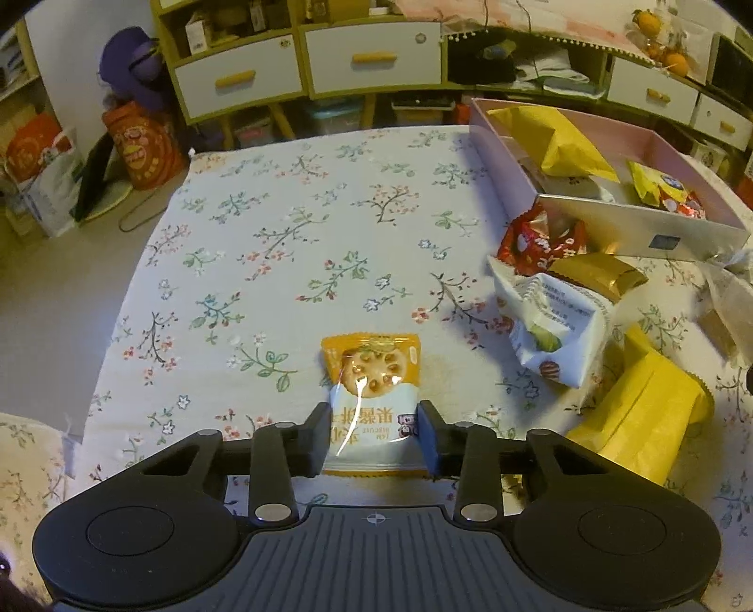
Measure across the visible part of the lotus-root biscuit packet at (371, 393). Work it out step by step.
Actual span ≈ 6.4 cm
Opposite edges: (371, 333), (371, 475)
Span in pixels = 475 - 333 = 142 px
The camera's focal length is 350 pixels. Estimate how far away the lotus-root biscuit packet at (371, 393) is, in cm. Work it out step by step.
Distance = focal length × actual span / span in pixels = 350 × 6.4 / 142 = 15.8 cm
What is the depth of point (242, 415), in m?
0.171
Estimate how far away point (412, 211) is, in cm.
25.8
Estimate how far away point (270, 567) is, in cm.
4.6
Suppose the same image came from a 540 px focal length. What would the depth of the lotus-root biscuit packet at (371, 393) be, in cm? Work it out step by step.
Distance = focal length × actual span / span in pixels = 540 × 6.4 / 142 = 24.3 cm
